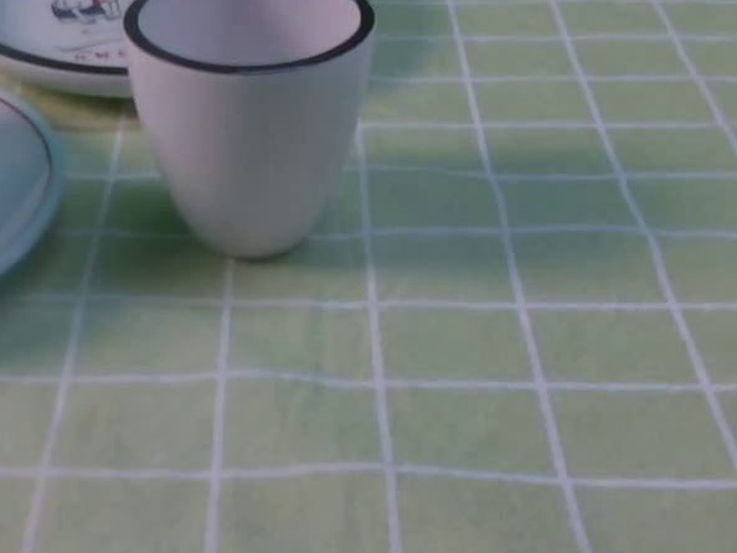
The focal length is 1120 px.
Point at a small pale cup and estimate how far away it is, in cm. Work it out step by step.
Pixel: (252, 42)
Endpoints: (138, 113), (359, 113)
Size in the image = 359 - 138 = 221 px
True size ≈ 6.9 cm
Depth = focal length · true size / size in the image = 1120 · 6.9 / 221 = 35.0 cm
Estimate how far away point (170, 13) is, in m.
0.365
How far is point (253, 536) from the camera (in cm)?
29.5
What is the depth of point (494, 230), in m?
0.396
